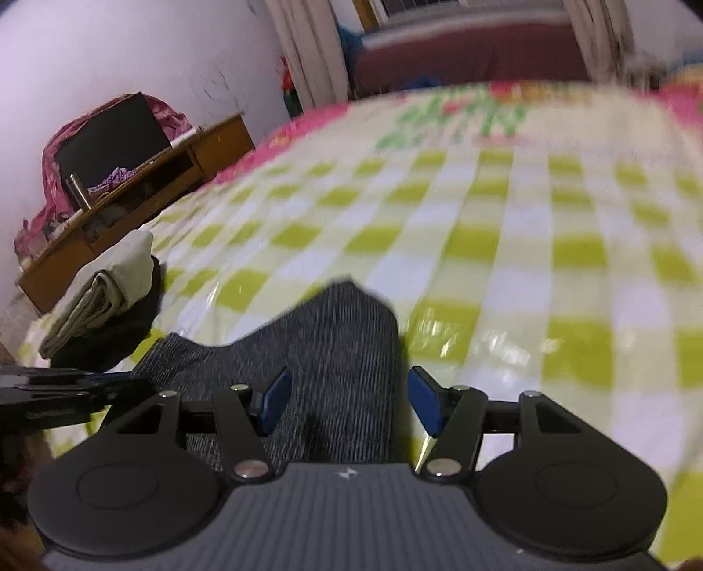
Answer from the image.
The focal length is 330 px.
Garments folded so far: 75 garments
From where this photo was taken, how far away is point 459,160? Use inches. Approx. 18.1 in.
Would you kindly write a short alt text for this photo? A black gripper with blue-tipped fingers reaches towards dark grey fabric on a checked bed cover.
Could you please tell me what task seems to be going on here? The gripper seems to be handling or folding a dark grey piece of cloth on a bed.
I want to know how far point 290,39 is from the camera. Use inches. Approx. 73.8 in.
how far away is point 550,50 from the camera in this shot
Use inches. Approx. 46.1 in.
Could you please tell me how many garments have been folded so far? So far, 75 garments have been folded.
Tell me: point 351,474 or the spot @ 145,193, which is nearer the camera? Point 351,474.
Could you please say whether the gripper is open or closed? The gripper is open, with a clear gap between its two fingers.
